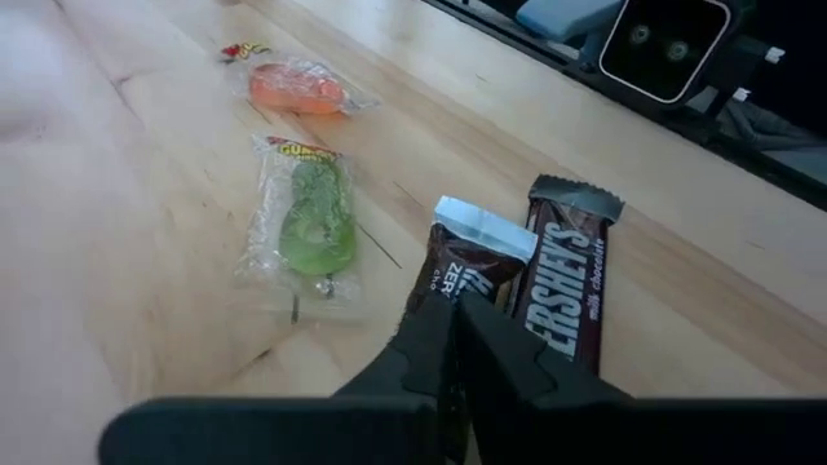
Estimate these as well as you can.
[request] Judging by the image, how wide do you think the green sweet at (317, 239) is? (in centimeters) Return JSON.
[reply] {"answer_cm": 2.2}
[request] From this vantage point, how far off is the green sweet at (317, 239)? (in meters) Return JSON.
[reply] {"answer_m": 0.133}
